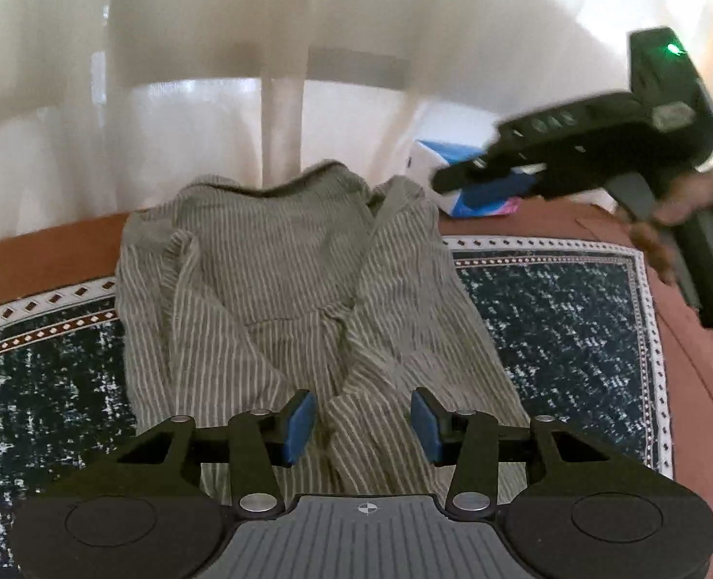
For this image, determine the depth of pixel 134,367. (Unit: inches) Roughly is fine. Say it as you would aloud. Six inches.
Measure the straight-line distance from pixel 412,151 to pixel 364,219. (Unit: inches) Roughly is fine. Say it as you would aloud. Six inches.
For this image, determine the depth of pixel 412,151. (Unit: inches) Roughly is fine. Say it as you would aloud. Fifteen inches.
